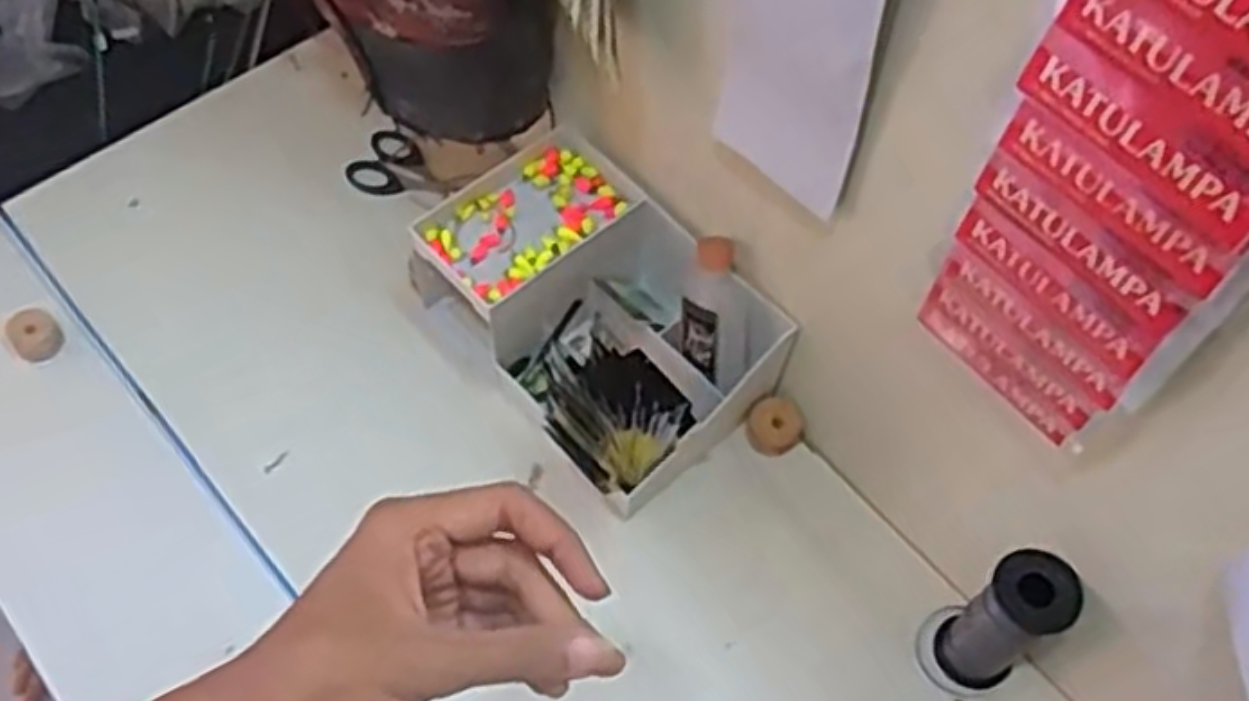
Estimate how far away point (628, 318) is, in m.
0.750
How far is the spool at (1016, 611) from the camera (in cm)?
69.3
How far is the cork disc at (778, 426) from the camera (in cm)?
81.2
